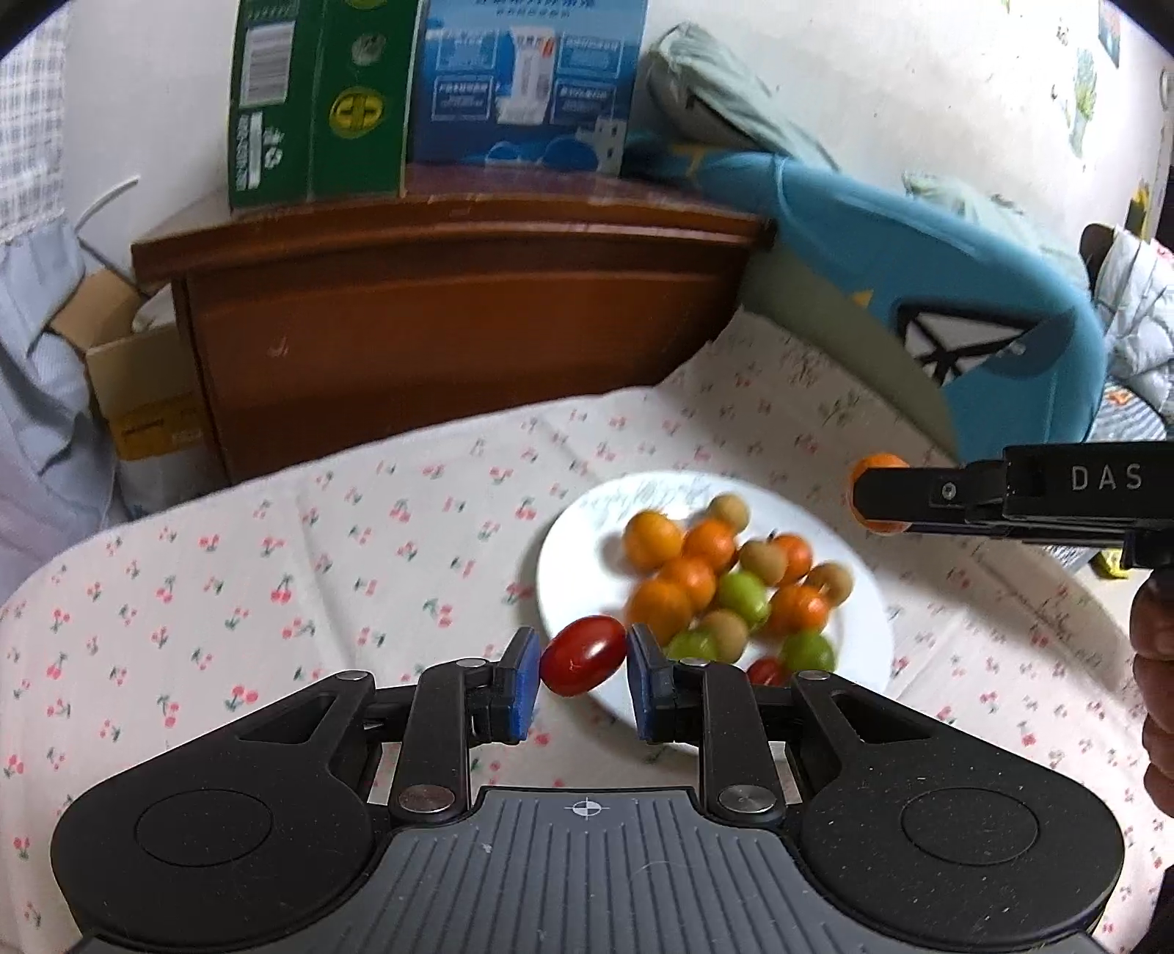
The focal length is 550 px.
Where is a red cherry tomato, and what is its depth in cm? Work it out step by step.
Pixel: (585, 654)
Edge pixels: (562, 631), (606, 679)
Span in pixels = sqrt((606 - 562)^2 + (679 - 631)^2) = 65 px
True span ≈ 1.8 cm
Distance from the camera = focal length * true span / span in pixels = 550 * 1.8 / 65 = 15.2 cm
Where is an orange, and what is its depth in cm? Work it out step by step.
Pixel: (654, 538)
Edge pixels: (625, 554), (675, 523)
Span in pixels = sqrt((675 - 625)^2 + (554 - 523)^2) = 59 px
True span ≈ 3.2 cm
Distance from the camera = focal length * true span / span in pixels = 550 * 3.2 / 59 = 29.8 cm
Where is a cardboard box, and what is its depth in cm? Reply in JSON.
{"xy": [320, 71], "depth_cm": 21.6}
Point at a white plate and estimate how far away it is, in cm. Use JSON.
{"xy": [585, 574], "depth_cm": 29.5}
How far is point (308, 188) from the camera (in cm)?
26.3
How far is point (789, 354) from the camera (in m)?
0.417
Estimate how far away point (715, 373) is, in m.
0.461
